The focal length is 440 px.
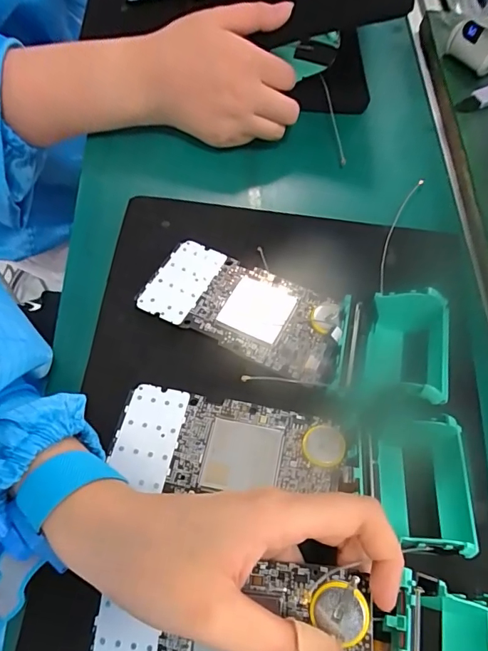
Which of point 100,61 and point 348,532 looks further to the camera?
point 100,61

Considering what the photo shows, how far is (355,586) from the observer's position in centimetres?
17.2

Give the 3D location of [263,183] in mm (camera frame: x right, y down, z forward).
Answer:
(18, -118, 388)

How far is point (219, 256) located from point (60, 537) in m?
0.201

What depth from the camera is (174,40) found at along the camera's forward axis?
348 mm

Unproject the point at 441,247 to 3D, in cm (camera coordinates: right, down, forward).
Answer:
(15.0, -5.7, 33.7)

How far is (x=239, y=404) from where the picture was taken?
0.834ft

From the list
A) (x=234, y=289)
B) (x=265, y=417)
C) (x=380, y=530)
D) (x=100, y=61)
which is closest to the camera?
(x=380, y=530)

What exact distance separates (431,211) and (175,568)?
0.323m

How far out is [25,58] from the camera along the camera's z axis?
1.178 ft

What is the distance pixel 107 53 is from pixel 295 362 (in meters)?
0.271

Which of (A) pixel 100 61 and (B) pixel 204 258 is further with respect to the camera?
(A) pixel 100 61

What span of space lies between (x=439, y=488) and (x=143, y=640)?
0.536 ft

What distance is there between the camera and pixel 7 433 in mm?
188

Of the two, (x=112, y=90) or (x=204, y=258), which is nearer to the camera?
(x=204, y=258)

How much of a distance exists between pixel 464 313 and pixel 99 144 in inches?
12.48

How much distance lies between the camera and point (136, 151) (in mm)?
378

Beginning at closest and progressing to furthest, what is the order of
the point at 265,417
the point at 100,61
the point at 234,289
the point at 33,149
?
the point at 265,417 < the point at 234,289 < the point at 100,61 < the point at 33,149

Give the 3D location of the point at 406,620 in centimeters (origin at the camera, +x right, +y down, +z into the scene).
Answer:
(7.0, 12.7, 17.3)

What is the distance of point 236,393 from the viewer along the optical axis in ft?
0.841

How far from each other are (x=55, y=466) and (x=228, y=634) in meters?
0.102

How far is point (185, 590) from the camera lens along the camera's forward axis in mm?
150

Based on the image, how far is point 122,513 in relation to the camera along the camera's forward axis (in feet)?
0.564
